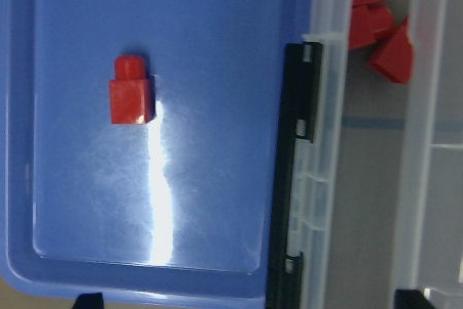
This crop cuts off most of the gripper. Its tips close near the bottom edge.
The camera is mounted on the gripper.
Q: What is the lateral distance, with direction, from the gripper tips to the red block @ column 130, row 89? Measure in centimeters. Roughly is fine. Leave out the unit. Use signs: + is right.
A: -8
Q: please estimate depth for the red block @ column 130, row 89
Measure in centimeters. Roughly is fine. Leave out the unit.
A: 40
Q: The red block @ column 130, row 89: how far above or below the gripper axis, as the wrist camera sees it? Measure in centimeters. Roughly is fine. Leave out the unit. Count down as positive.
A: -7
